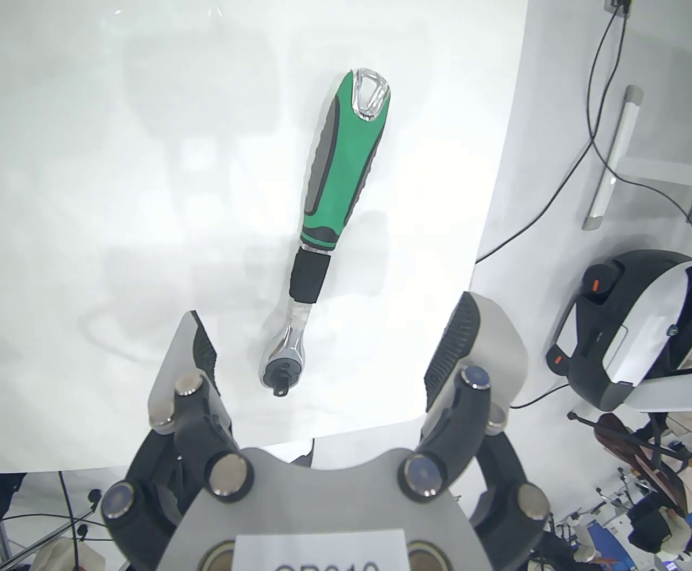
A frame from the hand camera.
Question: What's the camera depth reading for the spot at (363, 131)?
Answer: approx. 12 cm

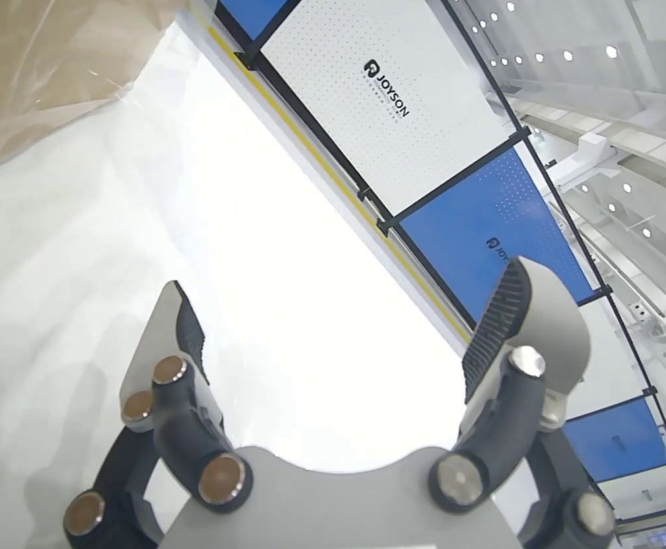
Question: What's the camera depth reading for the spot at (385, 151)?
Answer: approx. 219 cm

